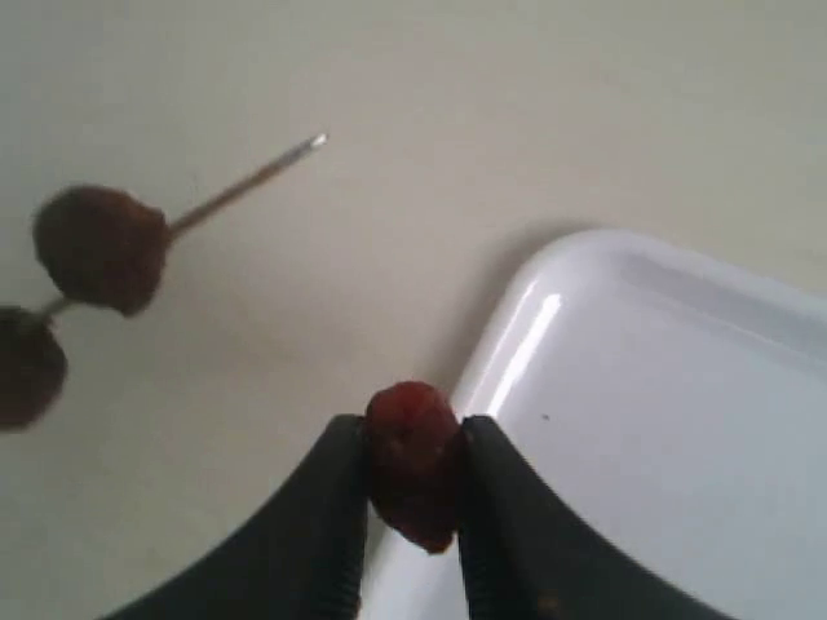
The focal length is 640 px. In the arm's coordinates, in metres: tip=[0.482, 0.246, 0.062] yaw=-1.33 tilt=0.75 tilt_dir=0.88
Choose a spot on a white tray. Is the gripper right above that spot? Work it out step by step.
White tray: pixel (653, 373)
Going straight down, the gripper lands at: (408, 453)
Offset right in the picture ≈ 0.033 m
Offset up in the picture ≈ 0.022 m
Picture right, in the arm's axes = (cos(yaw), sin(yaw)) = (cos(-1.33), sin(-1.33)) = (0.238, -0.971)
Picture up, in the arm's axes = (-sin(yaw), cos(yaw)) = (0.971, 0.238)
Move = offset right × picture right + offset up × picture up = 0.033 × (0.238, -0.971) + 0.022 × (0.971, 0.238) = (0.029, -0.027) m
Target = tip + move = (0.482, 0.246) + (0.029, -0.027) = (0.511, 0.219) m
Distance to move = √(0.029² + (-0.027)²) = 0.040 m
Lined up (within 0.02 m)? 0.040 ≥ 0.02, so no
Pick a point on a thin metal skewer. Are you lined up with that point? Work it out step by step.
Thin metal skewer: pixel (199, 213)
Going straight down, the gripper lands at: (408, 453)
Offset right in the picture ≈ -0.160 m
Offset up in the picture ≈ 0.101 m
Picture right, in the arm's axes = (cos(yaw), sin(yaw)) = (cos(-1.33), sin(-1.33)) = (0.238, -0.971)
Picture up, in the arm's axes = (-sin(yaw), cos(yaw)) = (0.971, 0.238)
Move = offset right × picture right + offset up × picture up = -0.160 × (0.238, -0.971) + 0.101 × (0.971, 0.238) = (0.060, 0.179) m
Target = tip + move = (0.482, 0.246) + (0.060, 0.179) = (0.542, 0.425) m
Distance to move = √(0.060² + 0.179²) = 0.189 m
Lined up (within 0.02 m)? 0.189 ≥ 0.02, so no
